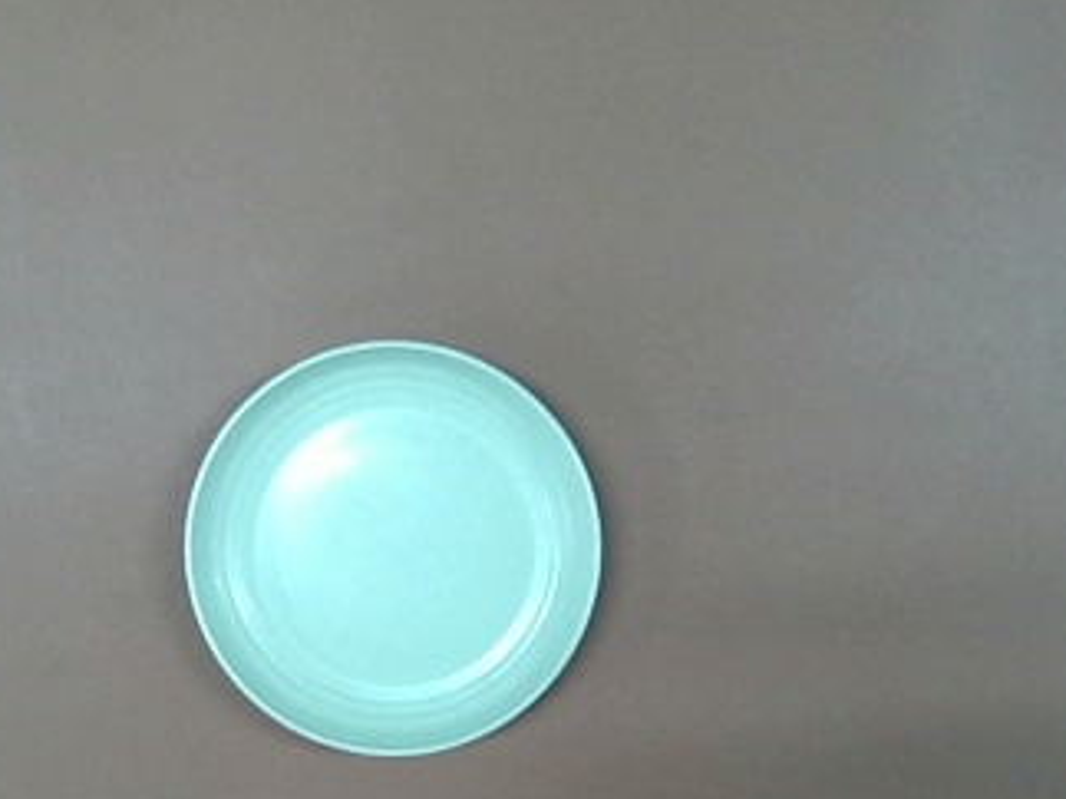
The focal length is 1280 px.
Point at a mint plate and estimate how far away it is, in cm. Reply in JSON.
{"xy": [397, 546], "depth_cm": 63.2}
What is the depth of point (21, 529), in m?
0.65
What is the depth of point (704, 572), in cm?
63.2
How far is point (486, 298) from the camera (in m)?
0.62
